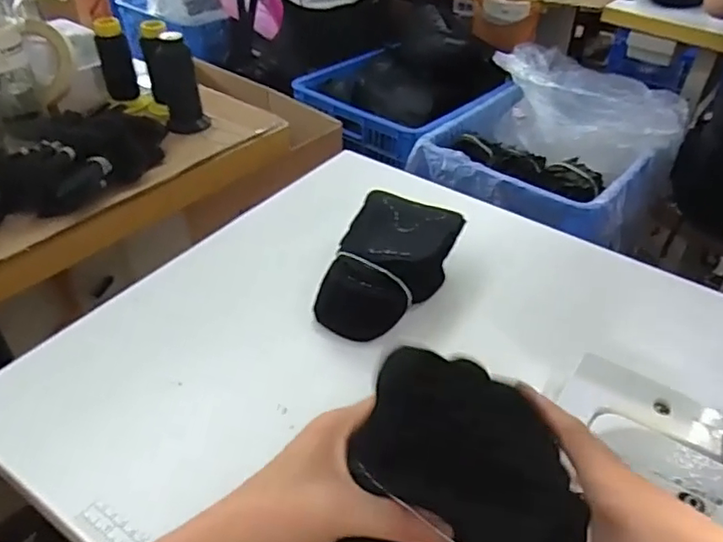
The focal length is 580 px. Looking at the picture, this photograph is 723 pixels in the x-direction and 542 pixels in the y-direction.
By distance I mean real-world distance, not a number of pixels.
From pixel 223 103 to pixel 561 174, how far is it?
26.64 inches

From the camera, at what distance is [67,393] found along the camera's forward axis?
491 millimetres

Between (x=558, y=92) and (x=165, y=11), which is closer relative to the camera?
(x=558, y=92)

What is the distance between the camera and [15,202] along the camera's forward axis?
62.6 cm

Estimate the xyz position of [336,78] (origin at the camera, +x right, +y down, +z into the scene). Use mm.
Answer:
(-62, -482, 1440)

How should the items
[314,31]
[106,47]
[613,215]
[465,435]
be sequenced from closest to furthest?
1. [465,435]
2. [106,47]
3. [613,215]
4. [314,31]

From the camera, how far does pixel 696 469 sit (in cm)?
41.5

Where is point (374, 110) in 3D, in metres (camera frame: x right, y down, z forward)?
(0.032, -0.396, 1.409)

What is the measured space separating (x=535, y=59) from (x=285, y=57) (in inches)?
25.83

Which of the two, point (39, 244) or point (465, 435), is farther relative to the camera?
point (39, 244)

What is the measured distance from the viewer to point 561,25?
1.780 meters

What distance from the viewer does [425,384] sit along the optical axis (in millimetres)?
329

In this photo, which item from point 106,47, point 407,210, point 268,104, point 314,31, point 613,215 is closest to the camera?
point 407,210

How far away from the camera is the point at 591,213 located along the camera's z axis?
3.395 feet

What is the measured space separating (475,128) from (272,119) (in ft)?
2.107

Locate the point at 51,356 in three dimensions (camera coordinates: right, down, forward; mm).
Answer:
(-265, 73, 507)

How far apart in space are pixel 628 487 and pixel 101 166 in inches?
24.17

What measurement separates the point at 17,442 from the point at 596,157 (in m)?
1.174

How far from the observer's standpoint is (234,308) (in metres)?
0.559

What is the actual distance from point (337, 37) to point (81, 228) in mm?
1266

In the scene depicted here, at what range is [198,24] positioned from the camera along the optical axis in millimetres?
1750

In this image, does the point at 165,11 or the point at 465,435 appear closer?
the point at 465,435

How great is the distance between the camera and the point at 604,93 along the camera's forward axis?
1423mm
